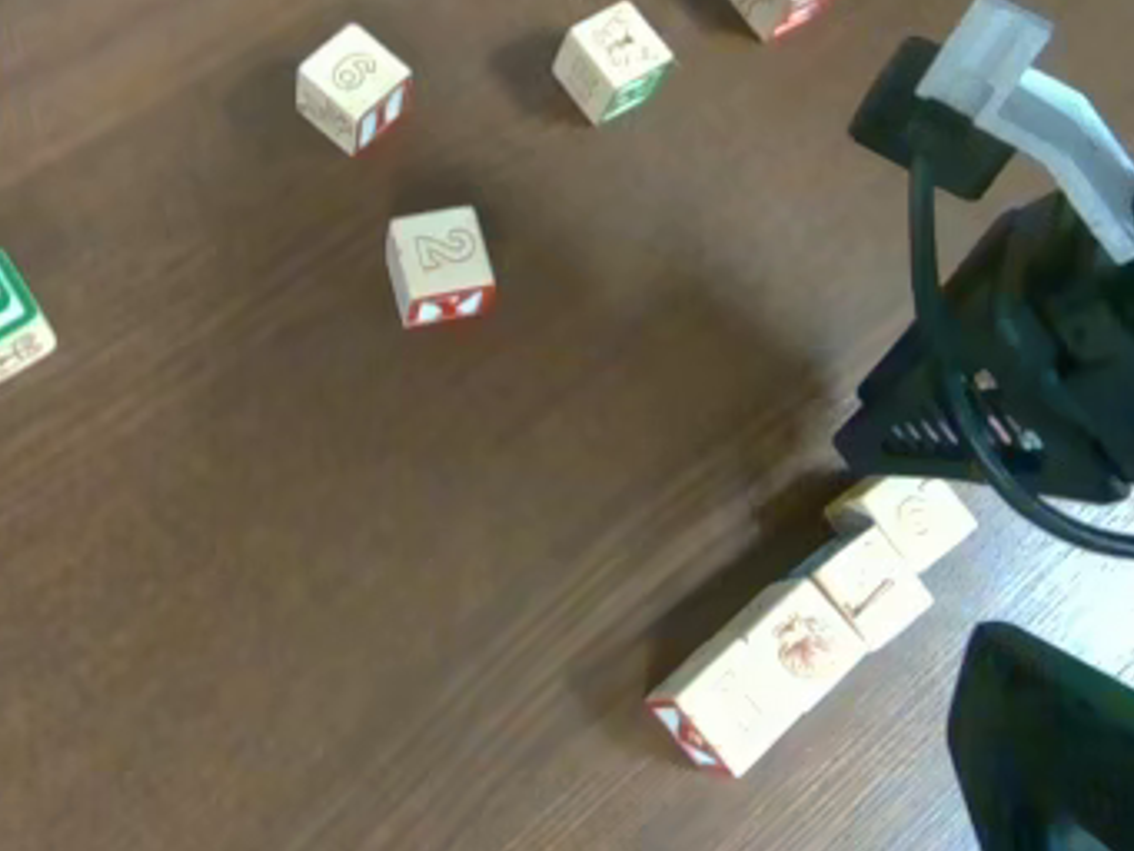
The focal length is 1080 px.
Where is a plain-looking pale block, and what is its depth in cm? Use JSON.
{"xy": [350, 74], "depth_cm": 39.7}
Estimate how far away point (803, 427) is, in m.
0.399
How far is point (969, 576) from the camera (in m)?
0.386
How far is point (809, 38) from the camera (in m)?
0.466
